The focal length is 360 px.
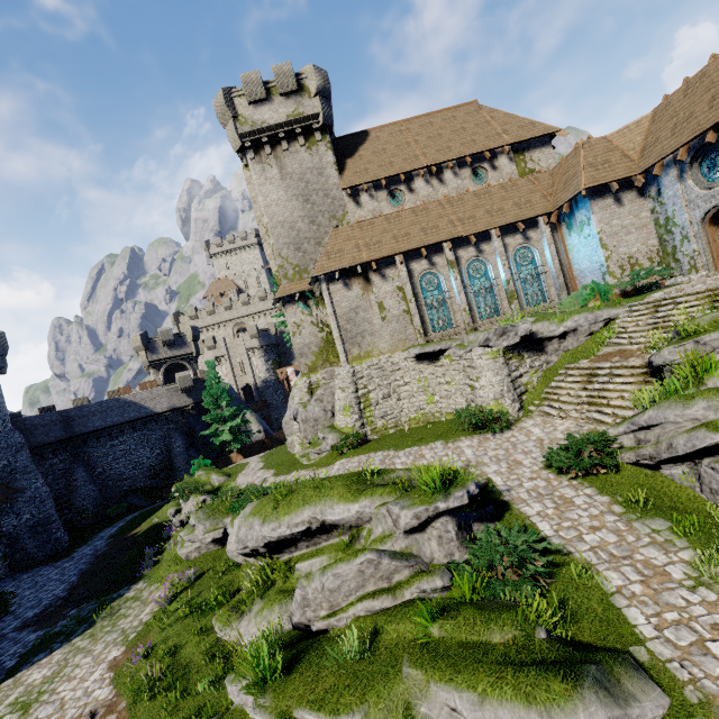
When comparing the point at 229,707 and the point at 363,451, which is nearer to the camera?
the point at 229,707

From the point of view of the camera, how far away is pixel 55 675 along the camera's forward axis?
11.9 meters

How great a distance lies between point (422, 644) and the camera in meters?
5.76

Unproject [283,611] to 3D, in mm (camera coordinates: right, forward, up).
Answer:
(-2053, 9734, -6829)

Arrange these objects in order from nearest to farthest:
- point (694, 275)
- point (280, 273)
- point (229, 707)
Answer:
point (229, 707), point (694, 275), point (280, 273)

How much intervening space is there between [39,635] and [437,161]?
32.5 m

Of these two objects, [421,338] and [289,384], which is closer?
[421,338]

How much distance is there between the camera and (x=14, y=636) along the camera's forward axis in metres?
15.7

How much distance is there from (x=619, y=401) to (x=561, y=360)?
17.5 ft

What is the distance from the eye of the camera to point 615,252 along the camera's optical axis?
19.1 meters

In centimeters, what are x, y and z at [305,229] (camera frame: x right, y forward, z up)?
(-379, 2500, 902)

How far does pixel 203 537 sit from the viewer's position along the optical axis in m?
15.9

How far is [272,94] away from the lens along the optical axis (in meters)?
24.4

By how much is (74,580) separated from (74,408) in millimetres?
18644

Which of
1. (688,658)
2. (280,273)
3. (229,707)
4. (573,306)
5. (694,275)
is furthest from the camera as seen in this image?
(280,273)

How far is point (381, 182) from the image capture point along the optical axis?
2500cm

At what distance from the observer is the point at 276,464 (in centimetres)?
2378

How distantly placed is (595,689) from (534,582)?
228 cm

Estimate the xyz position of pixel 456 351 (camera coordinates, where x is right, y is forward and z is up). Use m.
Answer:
(5.10, 18.88, 0.44)

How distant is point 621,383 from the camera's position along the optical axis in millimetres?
13008

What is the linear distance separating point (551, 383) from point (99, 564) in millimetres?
27338

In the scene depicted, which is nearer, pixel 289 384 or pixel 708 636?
pixel 708 636

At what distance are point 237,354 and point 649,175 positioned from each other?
51957 millimetres
